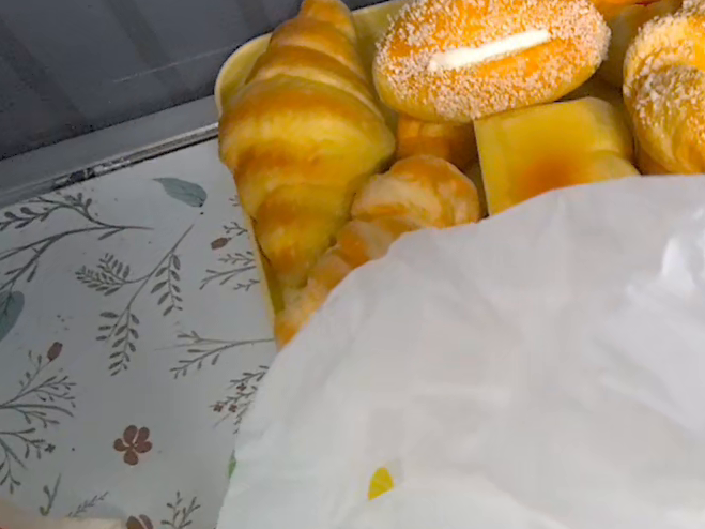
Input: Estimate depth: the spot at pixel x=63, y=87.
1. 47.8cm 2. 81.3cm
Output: 1. 47.8cm
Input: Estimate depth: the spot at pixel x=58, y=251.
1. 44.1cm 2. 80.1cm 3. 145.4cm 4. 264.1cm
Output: 1. 44.1cm
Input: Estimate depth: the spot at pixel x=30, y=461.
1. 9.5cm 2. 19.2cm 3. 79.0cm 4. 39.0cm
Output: 4. 39.0cm
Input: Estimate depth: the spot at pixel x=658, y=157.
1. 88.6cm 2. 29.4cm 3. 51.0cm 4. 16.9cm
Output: 2. 29.4cm
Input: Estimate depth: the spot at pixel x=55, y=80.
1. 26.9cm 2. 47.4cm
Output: 2. 47.4cm
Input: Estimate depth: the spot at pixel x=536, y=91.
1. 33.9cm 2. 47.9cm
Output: 1. 33.9cm
